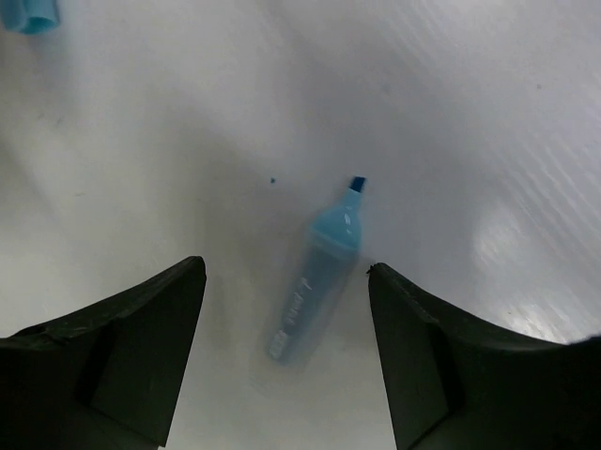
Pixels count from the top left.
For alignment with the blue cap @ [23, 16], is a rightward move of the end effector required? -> Nope.
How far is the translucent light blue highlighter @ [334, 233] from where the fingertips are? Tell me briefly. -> Approximately 0.026 meters.
